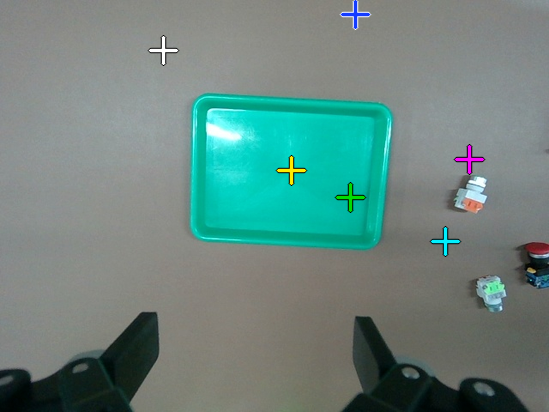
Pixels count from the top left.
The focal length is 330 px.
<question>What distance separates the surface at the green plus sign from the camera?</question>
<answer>around 60.2 cm</answer>
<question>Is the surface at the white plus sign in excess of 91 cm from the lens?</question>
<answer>no</answer>
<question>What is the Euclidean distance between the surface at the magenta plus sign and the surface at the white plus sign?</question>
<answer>around 56.9 cm</answer>
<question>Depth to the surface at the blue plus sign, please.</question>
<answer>around 55.2 cm</answer>
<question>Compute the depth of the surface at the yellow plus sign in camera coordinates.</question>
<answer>around 59.4 cm</answer>
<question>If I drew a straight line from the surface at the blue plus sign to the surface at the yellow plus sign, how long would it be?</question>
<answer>around 28.1 cm</answer>
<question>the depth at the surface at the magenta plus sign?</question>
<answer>around 59.3 cm</answer>
